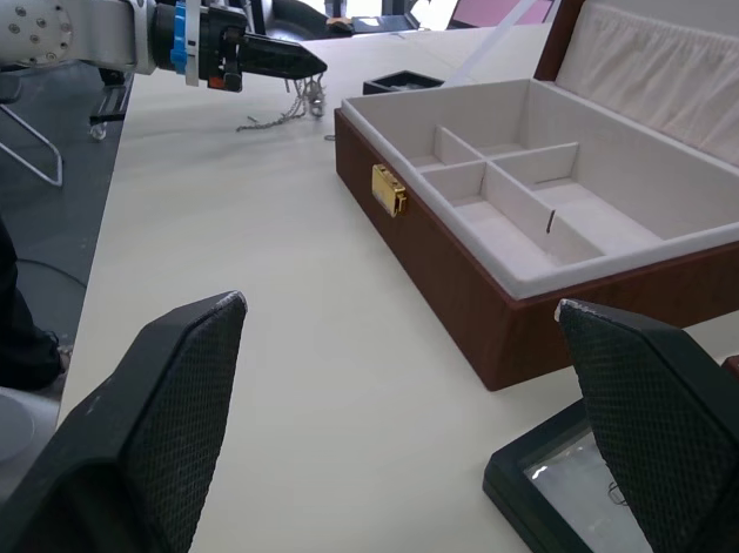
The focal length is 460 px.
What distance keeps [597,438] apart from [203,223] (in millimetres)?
271

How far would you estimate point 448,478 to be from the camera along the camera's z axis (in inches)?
6.67

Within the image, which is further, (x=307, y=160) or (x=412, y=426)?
(x=307, y=160)

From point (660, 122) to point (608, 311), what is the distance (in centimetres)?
27.0

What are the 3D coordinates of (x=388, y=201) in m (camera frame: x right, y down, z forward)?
(0.010, -0.040, 0.247)

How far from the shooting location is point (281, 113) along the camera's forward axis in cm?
45.8

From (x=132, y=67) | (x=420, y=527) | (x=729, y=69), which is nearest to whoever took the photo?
(x=420, y=527)

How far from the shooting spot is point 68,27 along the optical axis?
0.33m

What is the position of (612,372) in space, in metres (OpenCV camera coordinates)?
(0.044, 0.017, 0.082)

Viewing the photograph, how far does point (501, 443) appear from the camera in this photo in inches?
7.13

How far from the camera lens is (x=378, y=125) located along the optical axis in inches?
13.43

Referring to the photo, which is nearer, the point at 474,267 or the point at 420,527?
the point at 420,527

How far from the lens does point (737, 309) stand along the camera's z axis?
0.24 meters

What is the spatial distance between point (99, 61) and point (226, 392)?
37.4cm

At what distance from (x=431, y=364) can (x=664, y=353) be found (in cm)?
14.6

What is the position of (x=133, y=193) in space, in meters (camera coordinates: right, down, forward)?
(-0.173, -0.061, 0.332)

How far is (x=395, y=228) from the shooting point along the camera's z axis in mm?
263

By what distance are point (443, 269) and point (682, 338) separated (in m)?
0.14

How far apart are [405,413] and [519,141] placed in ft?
0.92

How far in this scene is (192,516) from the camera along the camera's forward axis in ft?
0.23

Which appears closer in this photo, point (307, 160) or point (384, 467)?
point (384, 467)

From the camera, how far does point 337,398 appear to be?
196 mm

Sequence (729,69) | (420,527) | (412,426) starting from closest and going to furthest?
(420,527) → (412,426) → (729,69)
